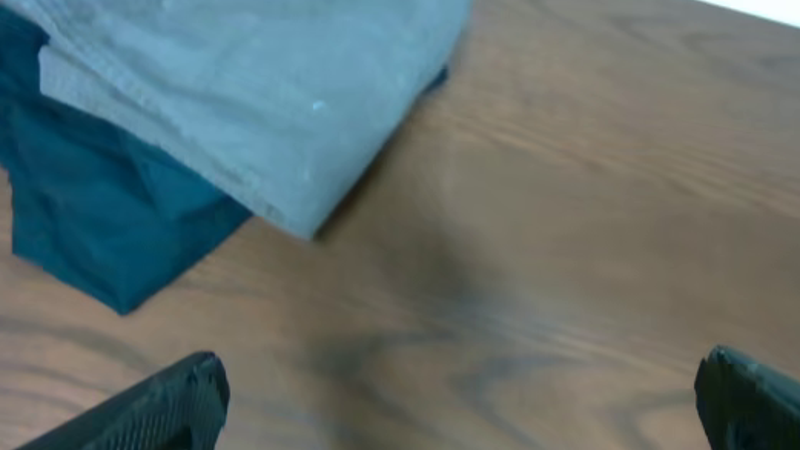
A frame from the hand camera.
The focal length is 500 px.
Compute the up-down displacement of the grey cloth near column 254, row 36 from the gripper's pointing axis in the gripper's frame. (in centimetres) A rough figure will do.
2 centimeters up
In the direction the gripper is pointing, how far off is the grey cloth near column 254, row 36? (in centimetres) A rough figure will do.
28 centimeters
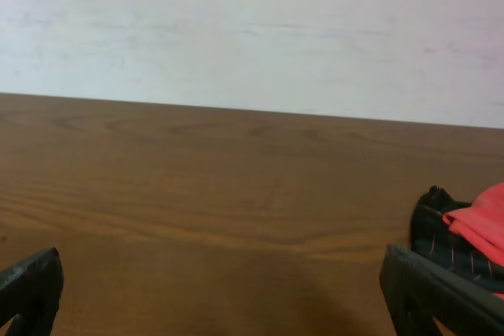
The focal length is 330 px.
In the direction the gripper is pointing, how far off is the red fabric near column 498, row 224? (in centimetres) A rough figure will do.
19 centimeters
